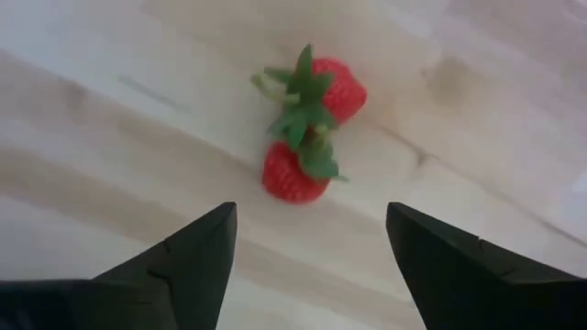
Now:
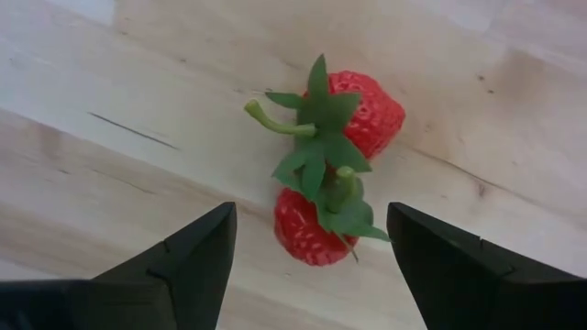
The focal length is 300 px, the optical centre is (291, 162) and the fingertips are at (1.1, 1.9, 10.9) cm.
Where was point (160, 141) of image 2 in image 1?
[171, 102]
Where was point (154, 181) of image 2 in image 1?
[161, 135]
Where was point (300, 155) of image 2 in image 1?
[288, 115]
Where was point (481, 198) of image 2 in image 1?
[419, 165]
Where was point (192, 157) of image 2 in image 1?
[195, 116]
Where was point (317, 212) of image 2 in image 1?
[298, 160]
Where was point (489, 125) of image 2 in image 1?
[427, 110]
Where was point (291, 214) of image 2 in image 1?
[277, 162]
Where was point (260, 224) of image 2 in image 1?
[247, 175]
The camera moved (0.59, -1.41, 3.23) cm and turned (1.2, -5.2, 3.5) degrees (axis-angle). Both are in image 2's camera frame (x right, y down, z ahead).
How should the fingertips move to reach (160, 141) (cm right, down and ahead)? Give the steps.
Match in image 1: (171, 102)
Lens distortion: small
With the camera's turn undone = (171, 102) rotated by (-1.2, 5.2, -3.5) degrees = (199, 117)
Disparity in x = 199 - 160 = 39 px
Pixels from centre = 199 - 291 = -92 px
Depth = (focal length * move right - pixels from centre * move ahead) / disparity = (300 * 0.59 - (-92) * 3.23) / 39 = (177 - (-297.16)) / 39 = 474.16 / 39 = 12.2 cm
Right of the camera = (x - centre x) * depth / focal length = (160 - 291) * 12.2 / 300 = -5.3 cm
Down from the camera = (y - centre y) * depth / focal length = (141 - 162) * 12.2 / 300 = -0.9 cm
Offset = (right, down, depth) - fingertips = (-5.3, -0.9, 12.2) - (1.1, 1.9, 10.9) = (-6.4, -2.8, 1.3) cm
Between the fingers? no
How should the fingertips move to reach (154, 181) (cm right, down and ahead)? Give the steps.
Match in image 1: (161, 135)
Lens distortion: small
With the camera's turn undone = (161, 135) rotated by (-1.2, 5.2, -3.5) degrees = (191, 149)
Disparity in x = 191 - 154 = 37 px
Pixels from centre = 191 - 291 = -100 px
Depth = (focal length * move right - pixels from centre * move ahead) / disparity = (300 * 0.59 - (-100) * 3.23) / 37 = (177 - (-323)) / 37 = 500 / 37 = 13.5 cm
Right of the camera = (x - centre x) * depth / focal length = (154 - 291) * 13.5 / 300 = -6.2 cm
Down from the camera = (y - centre y) * depth / focal length = (181 - 162) * 13.5 / 300 = 0.9 cm
Offset = (right, down, depth) - fingertips = (-6.2, 0.9, 13.5) - (1.1, 1.9, 10.9) = (-7.3, -1.0, 2.6) cm
Between the fingers? no
